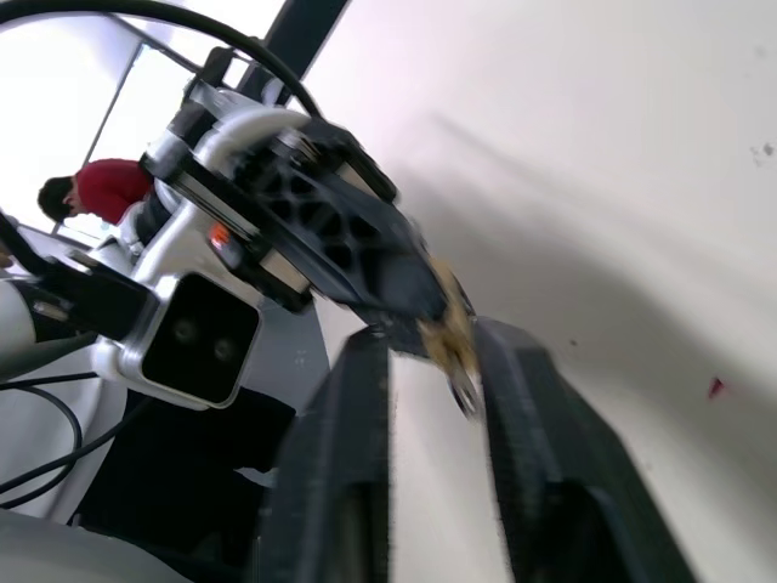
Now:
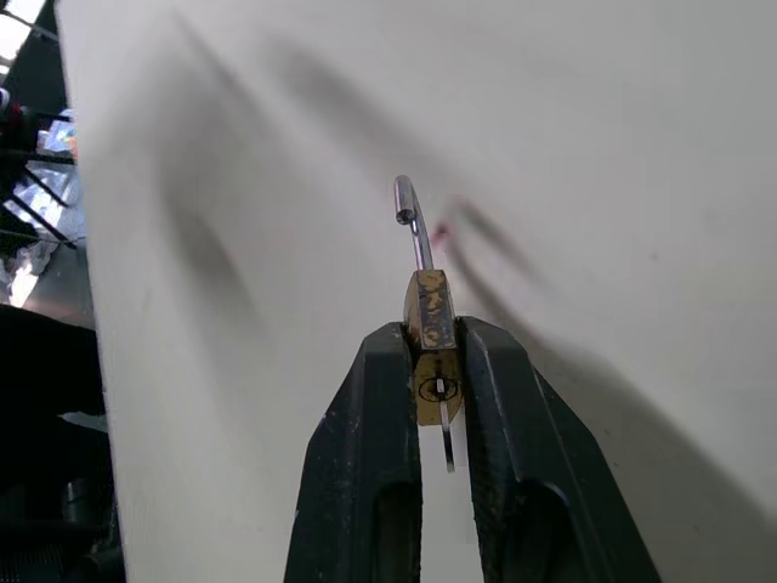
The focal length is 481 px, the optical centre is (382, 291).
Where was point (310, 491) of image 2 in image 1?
on the gripper
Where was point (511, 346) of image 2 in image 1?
on the gripper
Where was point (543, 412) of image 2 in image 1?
on the gripper
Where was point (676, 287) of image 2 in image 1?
out of view
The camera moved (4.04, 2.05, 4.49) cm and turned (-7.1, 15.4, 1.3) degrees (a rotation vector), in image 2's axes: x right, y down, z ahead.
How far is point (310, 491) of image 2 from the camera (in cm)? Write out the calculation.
Match in image 1: it moves with the camera, so can't triangulate
Depth by eye ≈ 6.3 cm
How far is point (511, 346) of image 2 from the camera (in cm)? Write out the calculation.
Match in image 1: it moves with the camera, so can't triangulate
Depth by eye ≈ 8.0 cm
